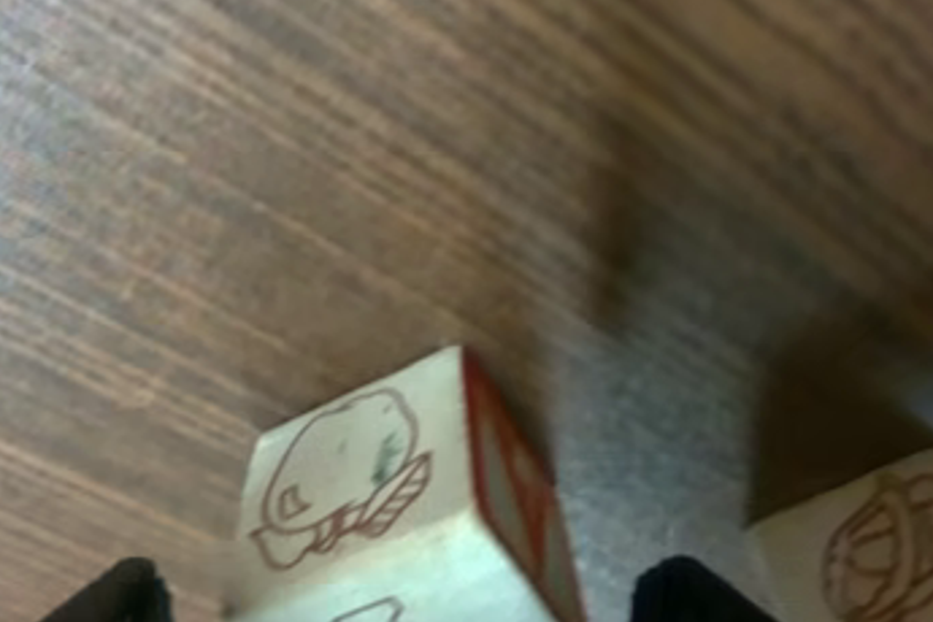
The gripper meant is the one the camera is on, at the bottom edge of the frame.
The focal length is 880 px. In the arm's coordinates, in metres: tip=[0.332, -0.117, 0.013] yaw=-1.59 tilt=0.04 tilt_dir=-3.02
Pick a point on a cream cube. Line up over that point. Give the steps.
Cream cube: at (404, 599)
Spot straight below the gripper: (409, 605)
Gap right in the image ≈ -0.001 m
Gap up in the image ≈ 0.005 m
Image right, in the arm's axes = (cos(yaw), sin(yaw)) = (cos(-1.59), sin(-1.59)) = (-0.019, -1.000)
Image up, in the arm's axes = (-sin(yaw), cos(yaw)) = (1.000, -0.019)
Move = gap right × image right + gap up × image up = -0.001 × (-0.019, -1.000) + 0.005 × (1.000, -0.019) = (0.005, 0.001) m
New position = tip + move = (0.332, -0.117) + (0.005, 0.001) = (0.337, -0.116) m
Length of the move = √(0.005² + 0.001²) = 0.005 m
Lined up already (within 0.02 m)? 0.005 < 0.02, so yes
